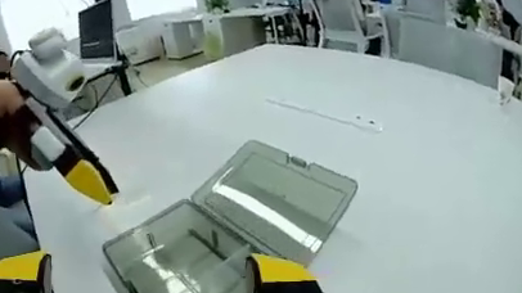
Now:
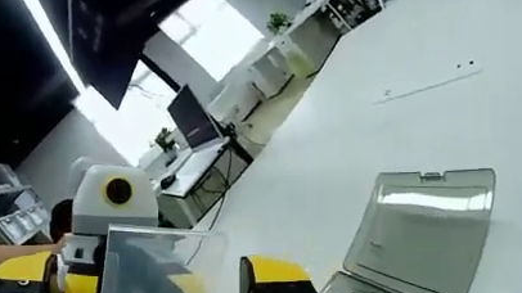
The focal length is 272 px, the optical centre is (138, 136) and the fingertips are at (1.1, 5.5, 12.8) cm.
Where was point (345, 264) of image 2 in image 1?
[193, 197]
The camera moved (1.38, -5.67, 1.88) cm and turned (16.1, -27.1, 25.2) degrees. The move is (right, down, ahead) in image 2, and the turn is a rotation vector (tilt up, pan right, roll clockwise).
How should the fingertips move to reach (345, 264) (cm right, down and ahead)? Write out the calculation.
Match in image 1: (193, 197)
Lens distortion: too large to triangulate
Depth ≈ 20.7 cm
Right of the camera ≈ 22.5 cm
Down from the camera ≈ 13.9 cm
From the fingertips = (right, down, depth) - fingertips = (22.5, 13.9, 20.7) - (1.1, 5.5, 12.8) = (21.4, 8.4, 7.9) cm
Between the fingers? no
